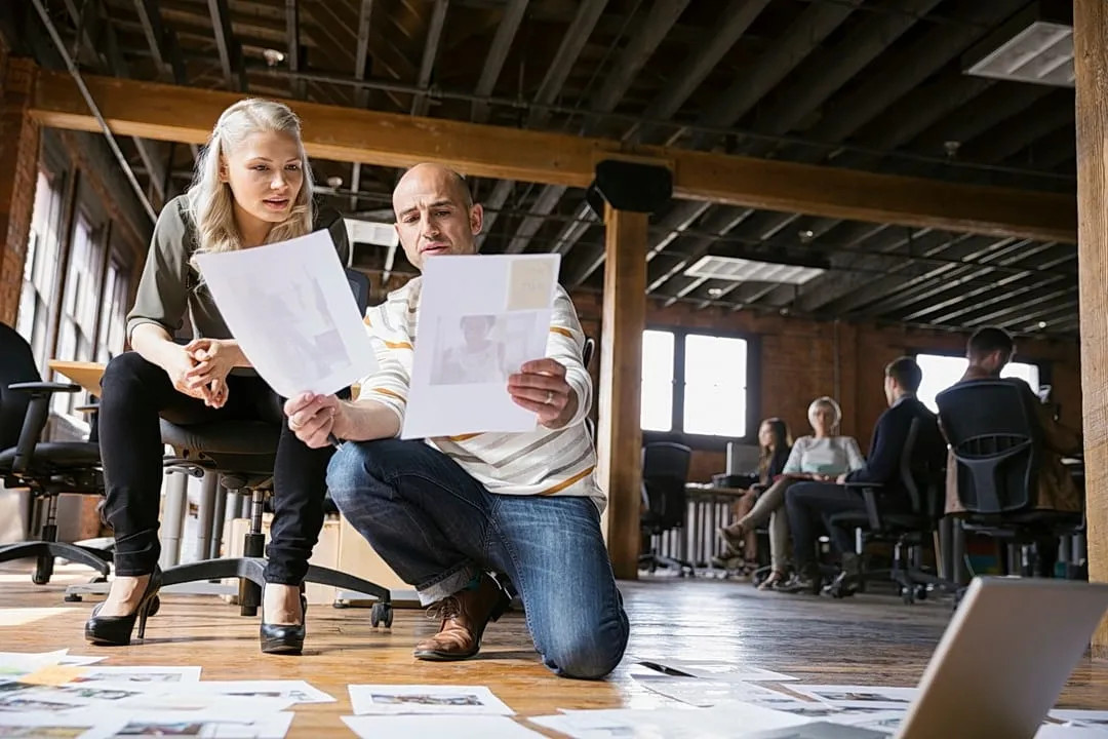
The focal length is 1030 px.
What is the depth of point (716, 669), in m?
1.870
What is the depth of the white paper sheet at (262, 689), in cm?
132.3
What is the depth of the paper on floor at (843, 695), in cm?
154.9
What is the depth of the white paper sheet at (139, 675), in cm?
143.5
